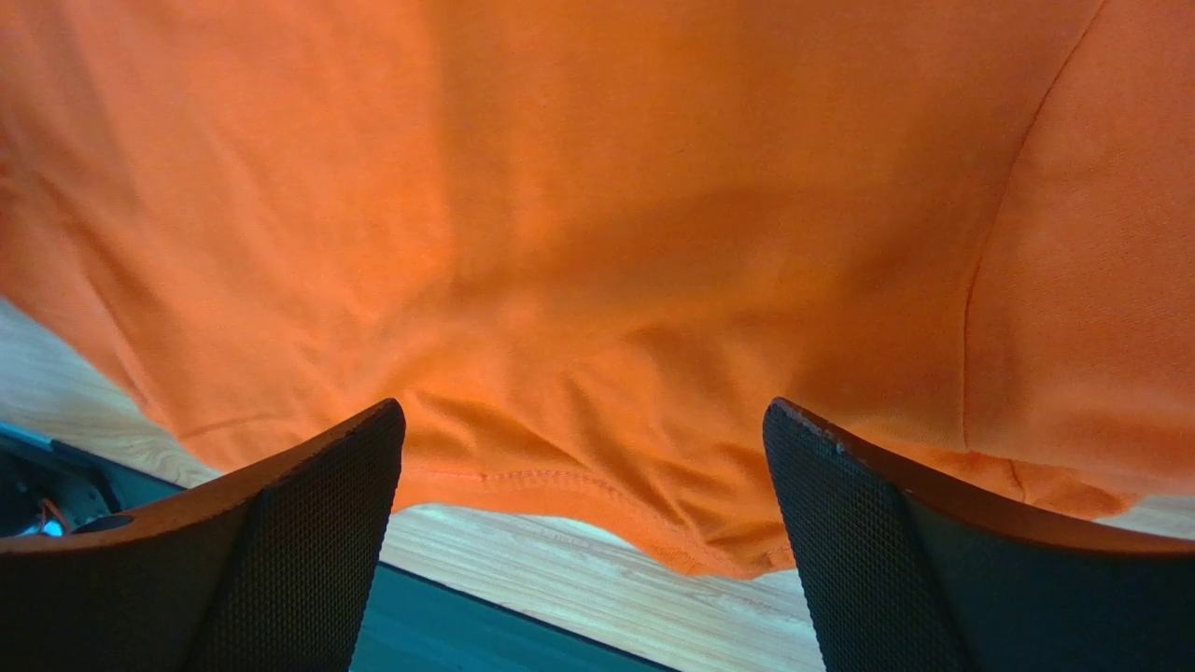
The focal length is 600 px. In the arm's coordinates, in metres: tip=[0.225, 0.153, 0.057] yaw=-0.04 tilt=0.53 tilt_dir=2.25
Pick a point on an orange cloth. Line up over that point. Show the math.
Orange cloth: at (583, 222)
Spot straight below the gripper: (642, 323)
Gap right in the image ≈ -0.019 m
Gap up in the image ≈ 0.030 m
Image right, in the arm's axes = (cos(yaw), sin(yaw)) = (cos(-0.04), sin(-0.04)) = (0.999, -0.040)
Image up, in the arm's axes = (-sin(yaw), cos(yaw)) = (0.040, 0.999)
Move = gap right × image right + gap up × image up = -0.019 × (0.999, -0.040) + 0.030 × (0.040, 0.999) = (-0.018, 0.031) m
Target = tip + move = (0.225, 0.153) + (-0.018, 0.031) = (0.207, 0.184) m
Length of the move = √((-0.018)² + 0.031²) = 0.036 m
Lined up already (within 0.02 m)? 0.036 ≥ 0.02, so no
